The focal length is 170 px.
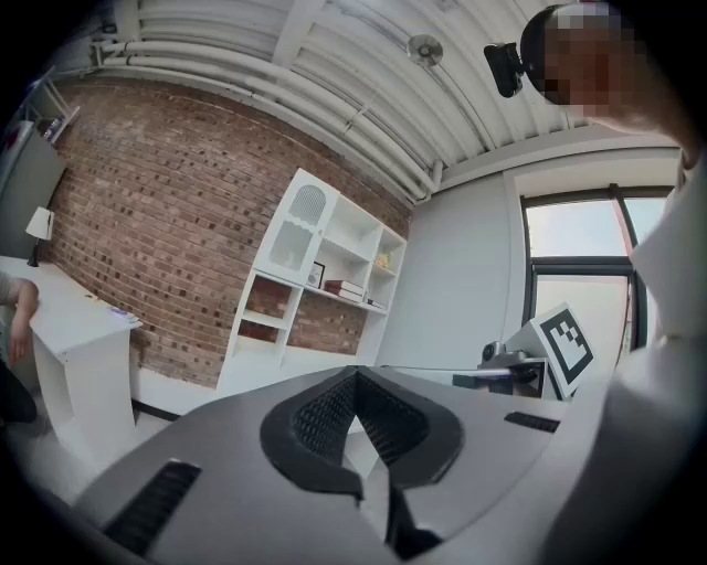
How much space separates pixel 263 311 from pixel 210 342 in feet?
1.408

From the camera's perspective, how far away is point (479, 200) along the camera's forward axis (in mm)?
1253

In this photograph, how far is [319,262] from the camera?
123.2cm

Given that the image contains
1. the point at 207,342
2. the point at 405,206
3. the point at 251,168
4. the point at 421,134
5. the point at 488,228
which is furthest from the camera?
the point at 405,206

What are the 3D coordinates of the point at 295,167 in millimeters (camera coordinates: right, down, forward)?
(-488, -964, 1186)

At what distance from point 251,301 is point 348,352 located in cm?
93.1

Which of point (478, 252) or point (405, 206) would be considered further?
point (405, 206)

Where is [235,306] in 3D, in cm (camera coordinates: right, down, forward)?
(-79.4, 15.8, 98.0)

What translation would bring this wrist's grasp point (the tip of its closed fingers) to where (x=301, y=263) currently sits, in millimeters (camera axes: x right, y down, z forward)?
(-306, -163, 799)

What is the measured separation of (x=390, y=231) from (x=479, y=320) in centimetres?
94.7

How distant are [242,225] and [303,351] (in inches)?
39.50

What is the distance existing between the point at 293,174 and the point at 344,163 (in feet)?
1.814

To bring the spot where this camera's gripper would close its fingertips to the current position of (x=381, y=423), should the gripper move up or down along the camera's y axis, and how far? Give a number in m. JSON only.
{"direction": "down", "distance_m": 0.026}

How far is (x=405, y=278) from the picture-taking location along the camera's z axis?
5.369ft

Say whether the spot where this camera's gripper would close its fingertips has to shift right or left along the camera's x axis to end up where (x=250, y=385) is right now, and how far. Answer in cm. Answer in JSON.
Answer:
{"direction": "left", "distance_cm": 45.8}

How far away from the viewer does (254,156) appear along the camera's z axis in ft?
3.284

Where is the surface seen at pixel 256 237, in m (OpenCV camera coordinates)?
(-0.683, -0.316, 1.056)

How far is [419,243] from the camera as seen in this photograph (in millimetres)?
1669

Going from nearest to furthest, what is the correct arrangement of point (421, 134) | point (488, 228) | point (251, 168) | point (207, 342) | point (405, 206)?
point (207, 342) < point (251, 168) < point (488, 228) < point (421, 134) < point (405, 206)

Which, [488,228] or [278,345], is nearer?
[278,345]

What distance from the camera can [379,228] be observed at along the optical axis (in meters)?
1.264

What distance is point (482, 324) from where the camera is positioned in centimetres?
96.5

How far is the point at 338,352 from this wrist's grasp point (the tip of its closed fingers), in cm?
141.8

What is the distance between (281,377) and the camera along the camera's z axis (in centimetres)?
76.1

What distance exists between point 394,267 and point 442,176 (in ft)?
4.173

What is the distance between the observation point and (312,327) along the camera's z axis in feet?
4.187

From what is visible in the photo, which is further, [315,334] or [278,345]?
[315,334]
